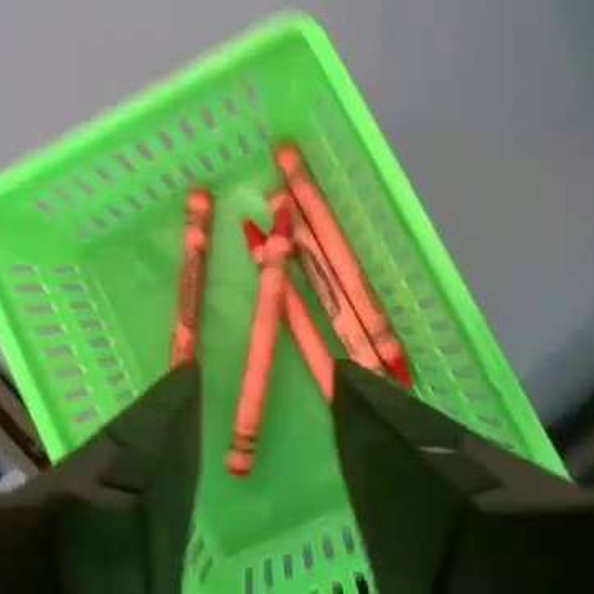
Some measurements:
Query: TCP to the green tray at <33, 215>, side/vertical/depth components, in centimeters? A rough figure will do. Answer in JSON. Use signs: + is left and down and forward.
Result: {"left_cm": 7, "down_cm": -2, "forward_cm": 7}
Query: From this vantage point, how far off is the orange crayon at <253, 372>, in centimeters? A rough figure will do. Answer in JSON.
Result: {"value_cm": 19}
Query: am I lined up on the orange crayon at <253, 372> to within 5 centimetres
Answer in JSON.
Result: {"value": true}
